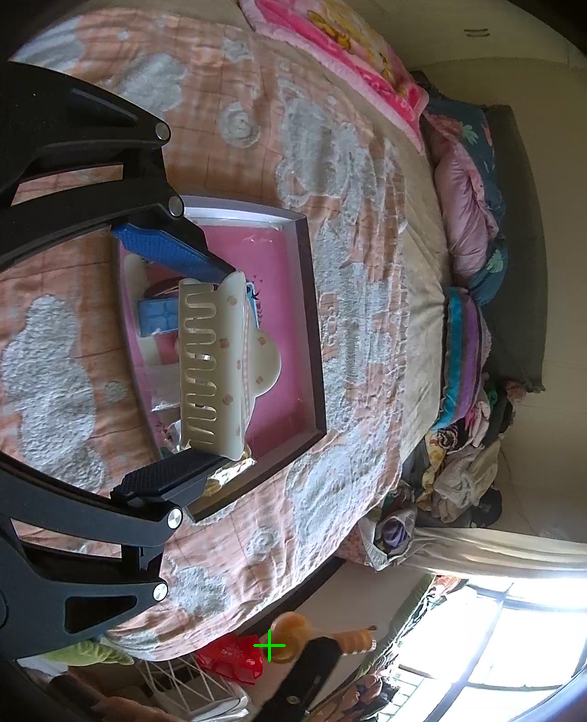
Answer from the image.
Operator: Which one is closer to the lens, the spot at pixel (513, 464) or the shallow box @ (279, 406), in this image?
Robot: The shallow box @ (279, 406)
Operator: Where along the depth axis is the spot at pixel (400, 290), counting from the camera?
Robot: 62 centimeters
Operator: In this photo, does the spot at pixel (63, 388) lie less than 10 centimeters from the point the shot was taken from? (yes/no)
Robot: No
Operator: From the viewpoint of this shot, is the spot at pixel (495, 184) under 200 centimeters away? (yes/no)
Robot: Yes
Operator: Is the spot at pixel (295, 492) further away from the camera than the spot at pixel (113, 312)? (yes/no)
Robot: Yes
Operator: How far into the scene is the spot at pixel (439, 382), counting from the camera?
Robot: 105 centimeters
